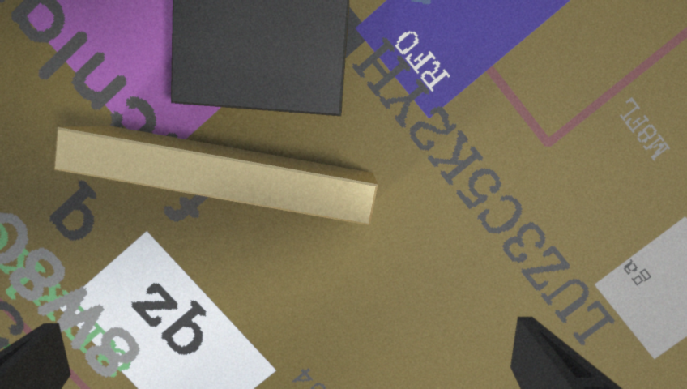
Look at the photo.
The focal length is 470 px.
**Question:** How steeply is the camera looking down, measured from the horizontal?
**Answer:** 81 degrees

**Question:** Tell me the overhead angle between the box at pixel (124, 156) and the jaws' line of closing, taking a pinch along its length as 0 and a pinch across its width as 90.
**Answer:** 10 degrees

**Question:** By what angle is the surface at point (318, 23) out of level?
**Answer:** 0 degrees

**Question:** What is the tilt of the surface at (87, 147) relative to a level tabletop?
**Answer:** 0 degrees

